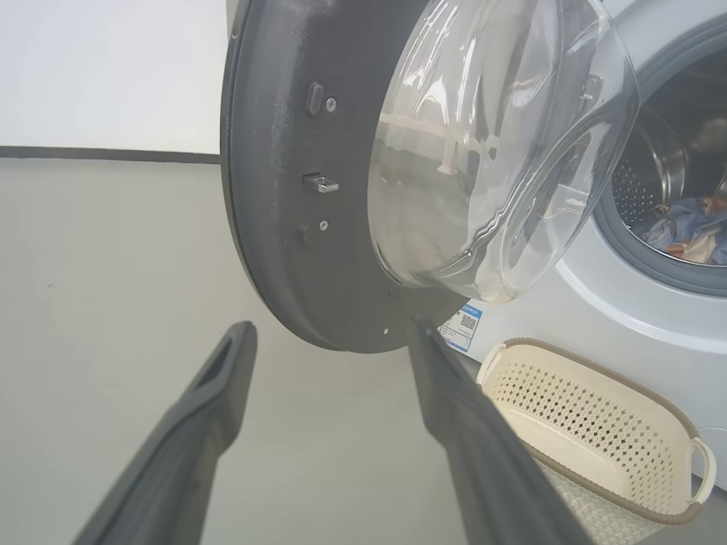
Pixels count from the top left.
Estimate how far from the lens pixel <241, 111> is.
20.3 cm
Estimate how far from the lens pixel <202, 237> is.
101.9 cm
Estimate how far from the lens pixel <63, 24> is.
111.8 cm
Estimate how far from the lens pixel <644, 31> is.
43.1 cm
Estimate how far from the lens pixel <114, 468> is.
49.0 cm
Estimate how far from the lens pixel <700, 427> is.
55.9 cm
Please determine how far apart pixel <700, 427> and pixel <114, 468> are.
83.1 cm
